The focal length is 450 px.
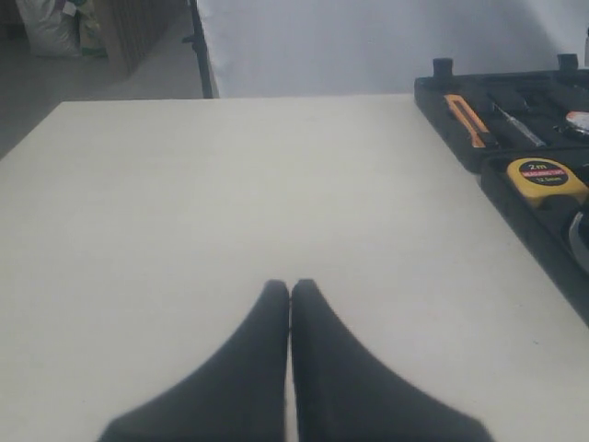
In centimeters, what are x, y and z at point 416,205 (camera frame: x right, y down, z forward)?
(11.6, 0.5, 42.4)

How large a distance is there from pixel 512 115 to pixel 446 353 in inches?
12.58

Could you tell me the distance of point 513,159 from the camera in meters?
0.416

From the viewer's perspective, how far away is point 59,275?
397 mm

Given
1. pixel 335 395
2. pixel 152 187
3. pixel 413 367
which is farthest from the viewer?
pixel 152 187

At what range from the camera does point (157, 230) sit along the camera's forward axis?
428 millimetres

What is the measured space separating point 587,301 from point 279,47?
64.1 cm

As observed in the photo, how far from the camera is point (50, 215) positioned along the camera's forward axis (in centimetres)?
46.0

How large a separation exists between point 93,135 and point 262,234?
0.308 meters

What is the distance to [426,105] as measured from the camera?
1.873 feet

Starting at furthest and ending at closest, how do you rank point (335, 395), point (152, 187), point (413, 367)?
1. point (152, 187)
2. point (413, 367)
3. point (335, 395)

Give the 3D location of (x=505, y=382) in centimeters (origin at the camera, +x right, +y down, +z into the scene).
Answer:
(13.1, 11.2, 28.2)

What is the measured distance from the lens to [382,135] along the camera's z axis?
53.7cm

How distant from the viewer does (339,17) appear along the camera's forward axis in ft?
2.466

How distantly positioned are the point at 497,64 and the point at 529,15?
3.28 inches

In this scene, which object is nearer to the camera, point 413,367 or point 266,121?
point 413,367

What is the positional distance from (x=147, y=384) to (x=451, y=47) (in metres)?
0.668

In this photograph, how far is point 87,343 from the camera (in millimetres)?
345

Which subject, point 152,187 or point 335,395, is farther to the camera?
point 152,187

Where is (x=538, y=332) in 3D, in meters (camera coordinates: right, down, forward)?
(0.163, 0.088, 0.304)

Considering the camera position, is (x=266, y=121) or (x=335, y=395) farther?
(x=266, y=121)

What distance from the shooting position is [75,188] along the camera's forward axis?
49.3 cm

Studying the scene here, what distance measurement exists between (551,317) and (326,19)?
1.964ft
